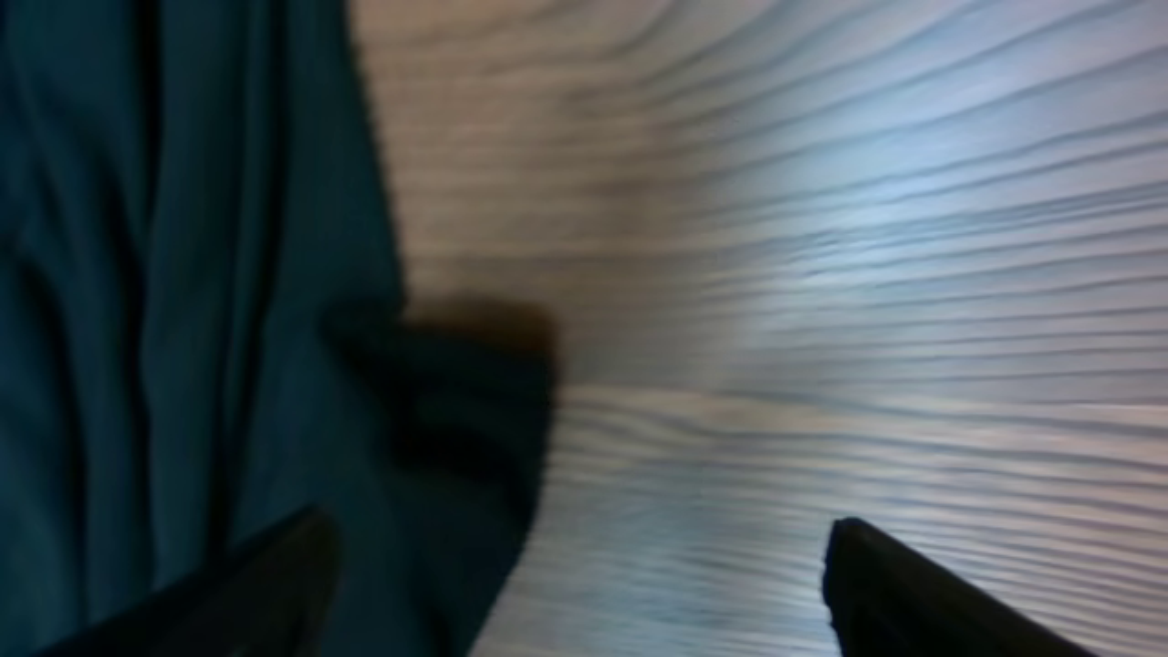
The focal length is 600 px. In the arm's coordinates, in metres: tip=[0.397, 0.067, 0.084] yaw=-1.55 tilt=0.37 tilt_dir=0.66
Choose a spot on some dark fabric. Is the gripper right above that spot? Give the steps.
Dark fabric: pixel (196, 229)
Spot straight below the gripper: (648, 395)
Offset right in the picture: about -0.139 m
Offset up in the picture: about 0.049 m
Picture right, in the arm's axes = (cos(yaw), sin(yaw)) = (cos(-1.55), sin(-1.55)) = (0.021, -1.000)
Picture up, in the arm's axes = (-sin(yaw), cos(yaw)) = (1.000, 0.021)
Move = offset right * picture right + offset up * picture up = -0.139 * (0.021, -1.000) + 0.049 * (1.000, 0.021) = (0.046, 0.140) m
Target = tip + move = (0.397, 0.067) + (0.046, 0.140) = (0.443, 0.207) m
Distance to move = sqrt(0.046^2 + 0.140^2) = 0.147 m
Lined up (within 0.02 m)? 0.147 >= 0.02, so no
